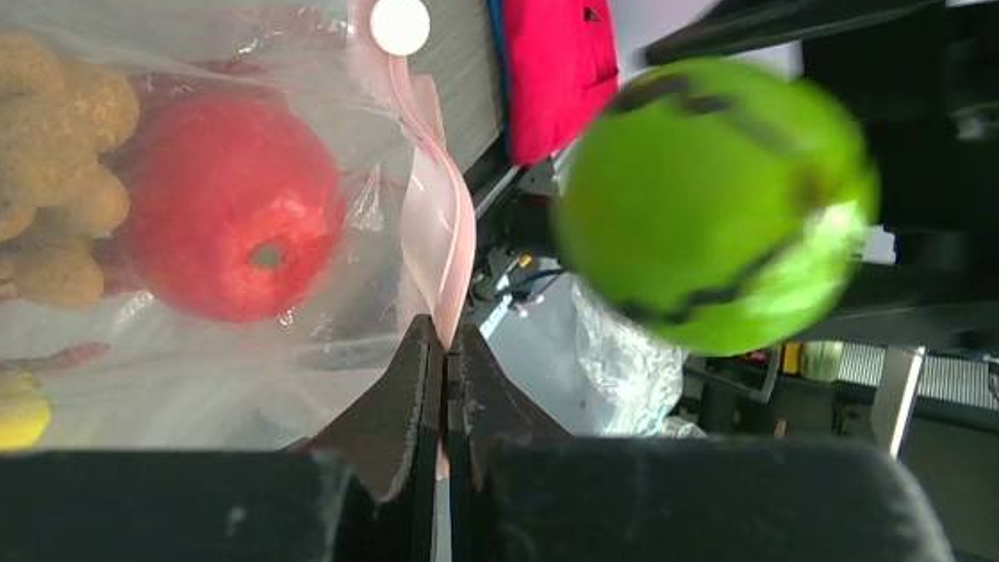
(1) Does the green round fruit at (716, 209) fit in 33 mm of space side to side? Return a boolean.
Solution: false
